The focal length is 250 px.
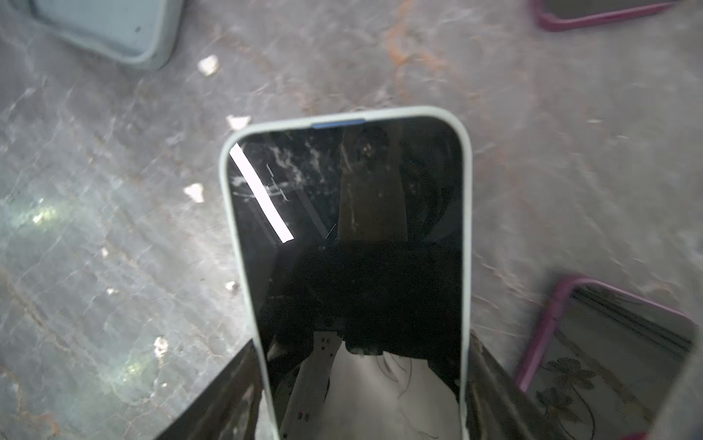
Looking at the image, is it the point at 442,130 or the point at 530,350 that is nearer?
the point at 442,130

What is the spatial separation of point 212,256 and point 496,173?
0.503ft

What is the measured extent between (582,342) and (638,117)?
0.360 ft

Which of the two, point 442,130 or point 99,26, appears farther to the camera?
point 99,26

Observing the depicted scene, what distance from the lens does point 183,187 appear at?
0.129m

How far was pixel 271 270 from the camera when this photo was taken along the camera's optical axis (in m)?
0.081

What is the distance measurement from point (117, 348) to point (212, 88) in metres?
0.143

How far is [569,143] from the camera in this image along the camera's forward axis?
0.412 ft

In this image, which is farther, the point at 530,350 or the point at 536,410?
the point at 530,350

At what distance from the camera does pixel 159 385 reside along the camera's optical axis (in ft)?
0.458

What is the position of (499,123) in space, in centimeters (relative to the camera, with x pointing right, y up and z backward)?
(7.0, 4.1, -12.5)

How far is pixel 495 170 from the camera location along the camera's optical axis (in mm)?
127

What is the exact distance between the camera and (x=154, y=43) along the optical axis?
0.387 feet

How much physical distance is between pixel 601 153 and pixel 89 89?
0.854 ft

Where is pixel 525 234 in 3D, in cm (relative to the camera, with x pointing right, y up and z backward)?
(8.6, -1.2, -13.0)

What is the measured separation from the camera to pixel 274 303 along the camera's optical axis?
83 mm

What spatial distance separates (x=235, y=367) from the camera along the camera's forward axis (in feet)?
0.249
